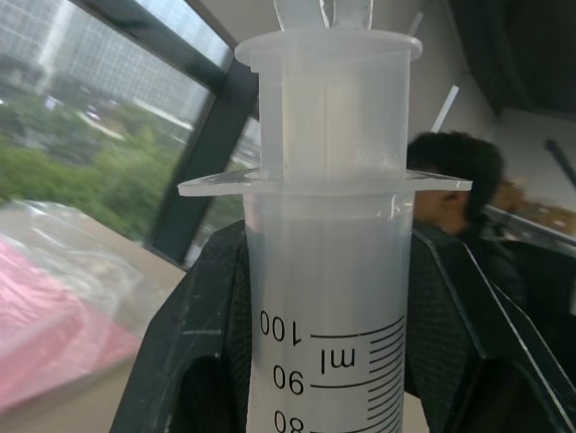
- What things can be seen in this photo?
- A large plastic syringe, black gripper fingers, a pink item with clear plastic, a window with greenery and buildings outside, and a person with dark hair.
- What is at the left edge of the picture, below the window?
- It is something pink with crinkled clear plastic on a pale brown surface.
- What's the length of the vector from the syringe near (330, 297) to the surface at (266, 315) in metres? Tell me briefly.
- Best guess: 0.014 m.
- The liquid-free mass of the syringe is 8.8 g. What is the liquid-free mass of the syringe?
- 8.8 g
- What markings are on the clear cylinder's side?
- It has black graduation lines with upside-down numbers and the unit ml.
